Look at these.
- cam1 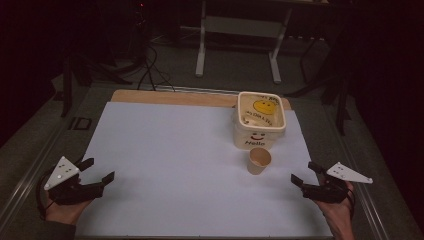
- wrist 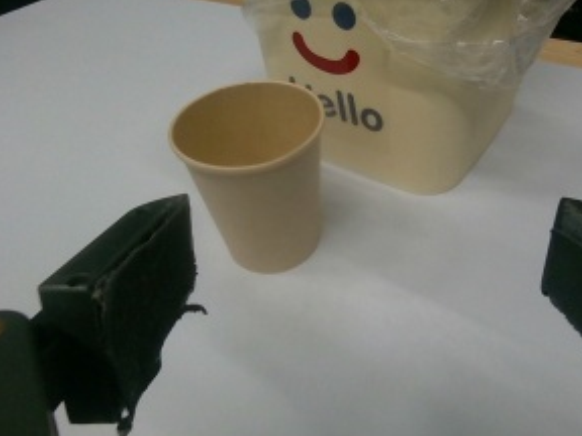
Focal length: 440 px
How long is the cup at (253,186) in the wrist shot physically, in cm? 9.7 cm
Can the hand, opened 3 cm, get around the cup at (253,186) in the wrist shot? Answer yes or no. no
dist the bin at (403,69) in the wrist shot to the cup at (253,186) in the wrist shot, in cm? 9.8 cm
